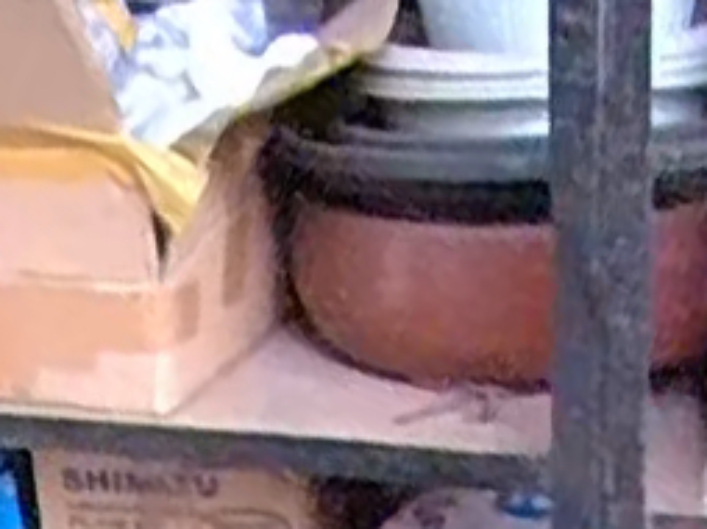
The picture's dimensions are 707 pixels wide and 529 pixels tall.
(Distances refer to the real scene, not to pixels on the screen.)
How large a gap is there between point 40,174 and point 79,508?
32.2 cm

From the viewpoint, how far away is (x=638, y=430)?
0.977 meters

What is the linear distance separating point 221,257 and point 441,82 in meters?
0.201

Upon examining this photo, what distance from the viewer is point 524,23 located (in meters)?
1.084

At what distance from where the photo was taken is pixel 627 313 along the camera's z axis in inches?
38.17

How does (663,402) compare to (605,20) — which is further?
(663,402)

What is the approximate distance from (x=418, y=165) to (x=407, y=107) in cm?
5.7

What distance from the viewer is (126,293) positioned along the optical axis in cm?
105.5

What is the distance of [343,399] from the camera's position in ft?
3.537

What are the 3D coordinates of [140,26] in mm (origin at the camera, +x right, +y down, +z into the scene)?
(-147, -165, 1094)

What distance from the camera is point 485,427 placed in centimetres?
107.5

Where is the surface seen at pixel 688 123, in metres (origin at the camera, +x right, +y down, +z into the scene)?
(0.230, -0.096, 1.102)

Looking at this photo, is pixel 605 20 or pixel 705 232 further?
pixel 705 232

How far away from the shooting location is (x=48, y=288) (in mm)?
1062

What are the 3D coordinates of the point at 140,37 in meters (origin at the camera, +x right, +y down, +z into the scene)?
(-0.147, -0.156, 1.090)

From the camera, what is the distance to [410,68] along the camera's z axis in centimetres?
109.0

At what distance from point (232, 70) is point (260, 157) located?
6.4 centimetres

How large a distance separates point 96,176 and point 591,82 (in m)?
0.321

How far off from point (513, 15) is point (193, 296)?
29.0 centimetres

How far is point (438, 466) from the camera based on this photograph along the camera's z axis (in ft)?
3.249
